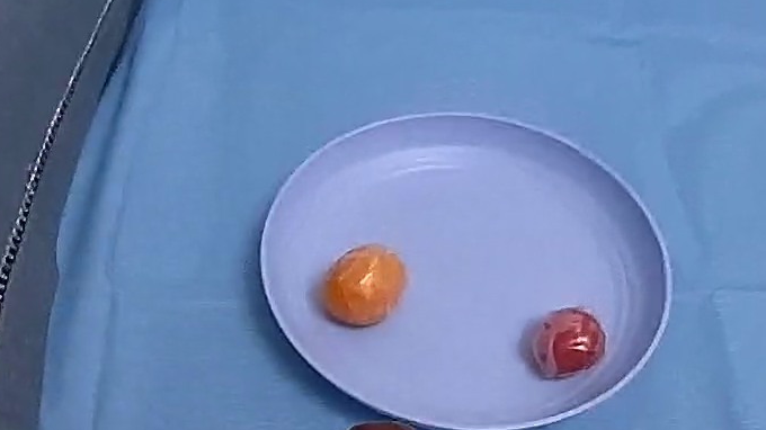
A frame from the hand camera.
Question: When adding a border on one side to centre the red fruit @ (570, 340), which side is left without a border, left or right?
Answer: left

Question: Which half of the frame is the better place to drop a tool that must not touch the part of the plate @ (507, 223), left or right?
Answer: left

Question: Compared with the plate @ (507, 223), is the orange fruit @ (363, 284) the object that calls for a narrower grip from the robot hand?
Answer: yes

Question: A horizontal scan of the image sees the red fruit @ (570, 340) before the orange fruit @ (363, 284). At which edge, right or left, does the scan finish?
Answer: left

